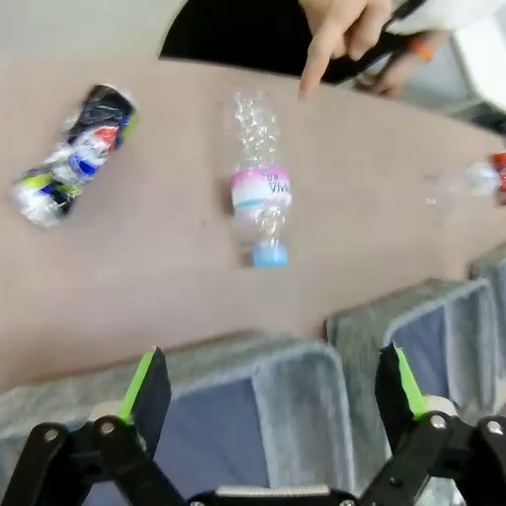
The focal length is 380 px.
1. What would you say the width of the bottle near [259, 181] is?
0.053 m wide.
2. I want the one farther from the camera, the bottle near [259, 181] or the crushed Pepsi can near [46, 192].
I think the bottle.
3. Taking depth into account, what's the distance between the bottle near [259, 181] and the crushed Pepsi can near [46, 192]?
Somewhere around 0.177 m.
